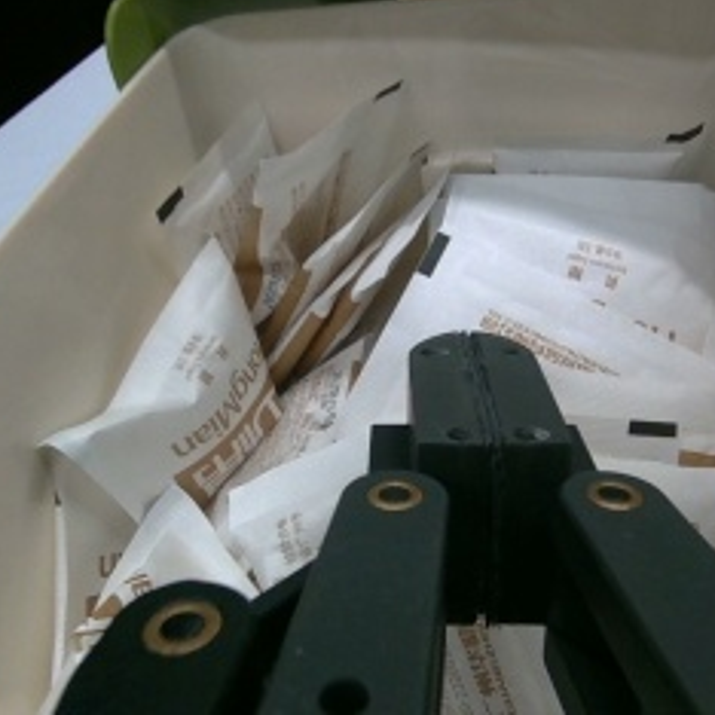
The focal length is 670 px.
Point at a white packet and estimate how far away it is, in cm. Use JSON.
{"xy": [190, 417], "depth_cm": 13.4}
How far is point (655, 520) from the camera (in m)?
0.068
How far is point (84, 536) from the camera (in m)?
0.122
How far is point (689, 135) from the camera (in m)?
0.145
